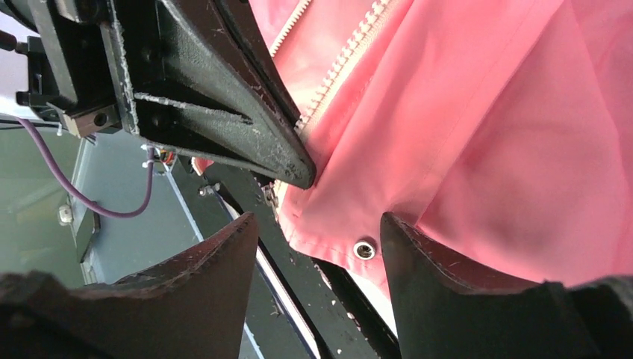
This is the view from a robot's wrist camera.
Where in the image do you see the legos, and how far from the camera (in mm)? I'd need a view that shows the legos, and this one doesn't.
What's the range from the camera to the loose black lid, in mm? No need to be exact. I can't find the loose black lid in this picture.
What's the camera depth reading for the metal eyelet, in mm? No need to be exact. about 150 millimetres
